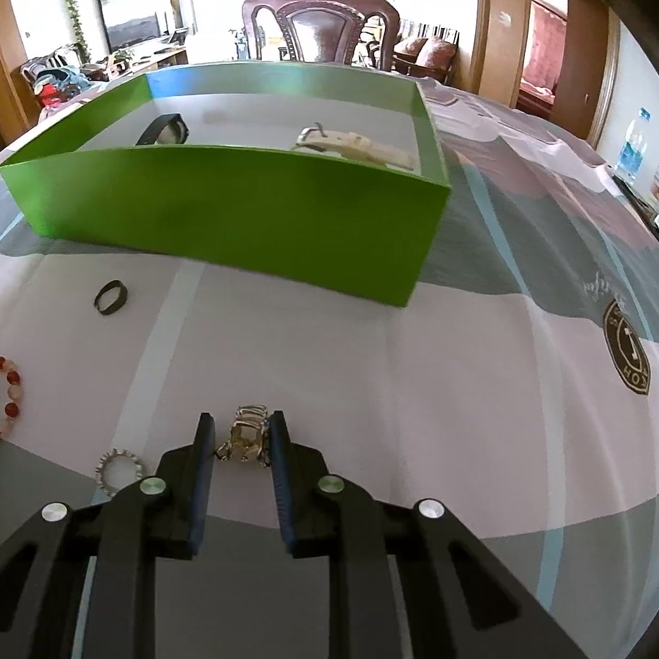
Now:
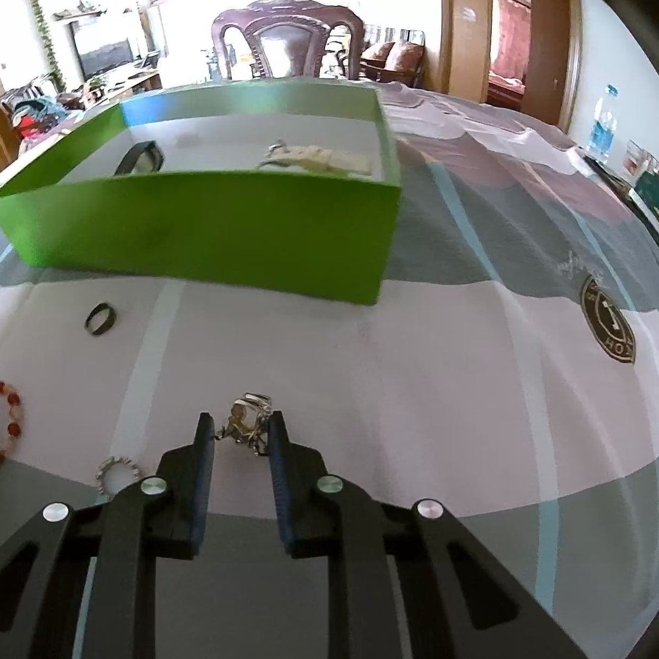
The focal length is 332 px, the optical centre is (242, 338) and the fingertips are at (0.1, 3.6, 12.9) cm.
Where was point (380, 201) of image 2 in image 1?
[422, 198]
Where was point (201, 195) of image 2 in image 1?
[233, 173]
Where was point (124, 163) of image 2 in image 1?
[147, 134]
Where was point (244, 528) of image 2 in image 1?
[244, 531]
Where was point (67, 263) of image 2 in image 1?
[79, 236]
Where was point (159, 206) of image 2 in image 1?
[182, 181]
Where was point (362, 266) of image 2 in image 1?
[396, 265]
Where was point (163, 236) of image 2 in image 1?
[184, 214]
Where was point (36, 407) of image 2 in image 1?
[37, 388]
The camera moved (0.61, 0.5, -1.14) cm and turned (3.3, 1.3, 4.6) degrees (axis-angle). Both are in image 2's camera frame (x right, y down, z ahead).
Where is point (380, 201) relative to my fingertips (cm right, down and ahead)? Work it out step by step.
Same point in image 1: (422, 198)
Lens distortion: too large to triangulate
Estimated depth ~ 11.6 cm
Right of the camera ~ 5.5 cm
Down from the camera ~ -5.5 cm
From the fingertips = (right, down, depth) - fingertips = (5.5, -5.5, 11.6) - (0.1, 3.6, 12.9) = (5.4, -9.1, -1.3) cm
Would the fingertips close on that exact spot? no
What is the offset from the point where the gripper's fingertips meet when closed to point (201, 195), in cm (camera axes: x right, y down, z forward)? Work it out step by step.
Same point in image 1: (233, 173)
Lens distortion: too large to triangulate
Estimated depth ~ 14.0 cm
Right of the camera ~ -1.9 cm
Down from the camera ~ -6.5 cm
From the fingertips = (right, down, depth) - fingertips = (-1.9, -6.5, 14.0) - (0.1, 3.6, 12.9) = (-2.0, -10.1, 1.1) cm
Would the fingertips close on that exact spot? no
